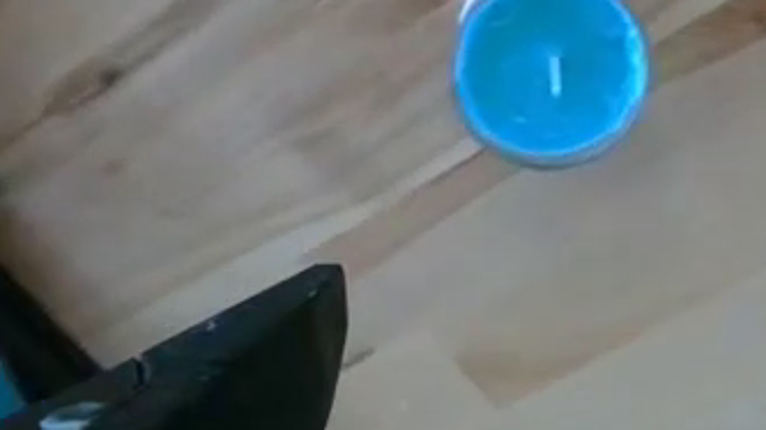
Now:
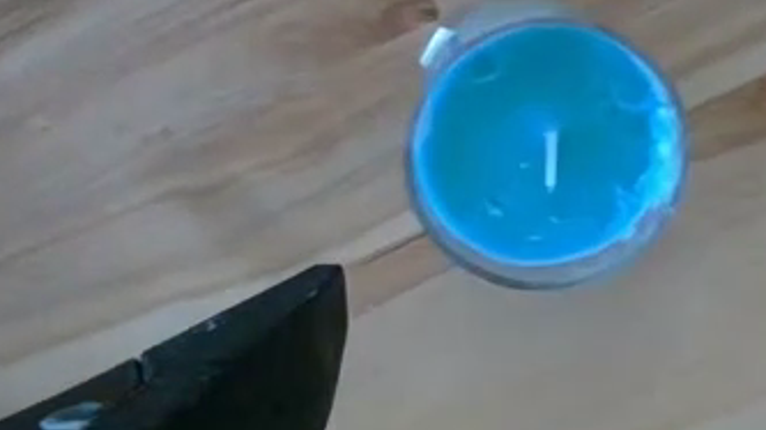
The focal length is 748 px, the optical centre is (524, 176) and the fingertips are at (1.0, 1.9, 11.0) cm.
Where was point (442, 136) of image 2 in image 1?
[476, 69]
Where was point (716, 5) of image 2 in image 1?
out of view
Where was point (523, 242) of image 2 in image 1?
[544, 139]
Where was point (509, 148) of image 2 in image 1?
[525, 73]
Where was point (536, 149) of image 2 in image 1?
[544, 71]
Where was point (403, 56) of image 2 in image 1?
[446, 20]
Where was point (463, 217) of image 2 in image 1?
[499, 127]
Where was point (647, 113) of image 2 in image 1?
[622, 36]
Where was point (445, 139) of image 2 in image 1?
[478, 70]
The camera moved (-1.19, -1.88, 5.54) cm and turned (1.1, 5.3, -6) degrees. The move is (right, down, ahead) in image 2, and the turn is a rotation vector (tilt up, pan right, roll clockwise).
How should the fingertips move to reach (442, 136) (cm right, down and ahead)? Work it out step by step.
In image 1: (476, 69)
Lens distortion: small
Without the rotation = (476, 69) rotated by (-1.1, -5.3, 6) degrees = (417, 75)
Parallax in y = 75 - 136 = -61 px
Pixels from centre = 75 - 176 = -101 px
Depth = (focal length * move down - pixels from centre * move ahead) / parallax = (748 * (-1.88) - (-101) * 5.54) / (-61) = (-1406.24 - (-559.54)) / (-61) = -846.7 / (-61) = 13.9 cm
Right of the camera = (x - centre x) * depth / focal length = (442 - 524) * 13.9 / 748 = -1.5 cm
Down from the camera = (y - centre y) * depth / focal length = (136 - 176) * 13.9 / 748 = -0.7 cm
Offset = (right, down, depth) - fingertips = (-1.5, -0.7, 13.9) - (1.0, 1.9, 11.0) = (-2.5, -2.6, 2.9) cm
Would closing now pinch that exact spot? no
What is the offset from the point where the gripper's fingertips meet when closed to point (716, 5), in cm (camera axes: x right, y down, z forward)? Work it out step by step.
In image 1: out of view, so can't triangulate
Estimated depth: about 16.9 cm
Right of the camera = (x - centre x) * depth / focal length = (716 - 524) * 16.9 / 748 = 4.3 cm
Down from the camera = (y - centre y) * depth / focal length = (5 - 176) * 16.9 / 748 = -3.9 cm
Offset = (right, down, depth) - fingertips = (4.3, -3.9, 16.9) - (1.0, 1.9, 11.0) = (3.3, -5.8, 5.9) cm
Would closing now pinch that exact spot? no
